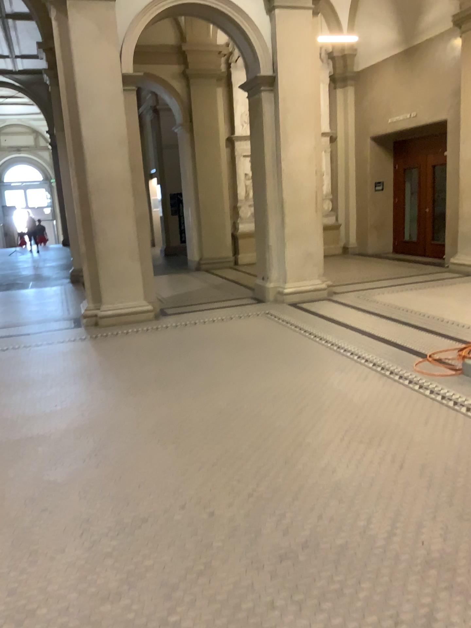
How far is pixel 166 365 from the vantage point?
4984 millimetres

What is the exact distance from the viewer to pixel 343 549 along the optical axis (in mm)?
2275

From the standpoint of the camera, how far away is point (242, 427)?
3.58 meters

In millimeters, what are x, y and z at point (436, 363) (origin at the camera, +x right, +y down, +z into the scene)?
(1760, 487, 4559)

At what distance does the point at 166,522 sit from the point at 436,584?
4.02 feet

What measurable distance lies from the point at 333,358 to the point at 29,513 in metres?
3.04

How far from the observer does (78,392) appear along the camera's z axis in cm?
438

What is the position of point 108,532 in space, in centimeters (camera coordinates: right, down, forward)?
(-60, 107, 248)

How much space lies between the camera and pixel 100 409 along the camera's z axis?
399 centimetres

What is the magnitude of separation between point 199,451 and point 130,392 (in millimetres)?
1260

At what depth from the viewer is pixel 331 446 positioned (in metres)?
3.23

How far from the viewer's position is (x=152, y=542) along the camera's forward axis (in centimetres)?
240

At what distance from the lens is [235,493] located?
9.09 feet

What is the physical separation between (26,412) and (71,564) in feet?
6.49

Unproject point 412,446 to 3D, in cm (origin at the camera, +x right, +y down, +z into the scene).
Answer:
(107, 84, 316)

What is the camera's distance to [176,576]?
217cm

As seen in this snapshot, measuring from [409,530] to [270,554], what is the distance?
65 centimetres
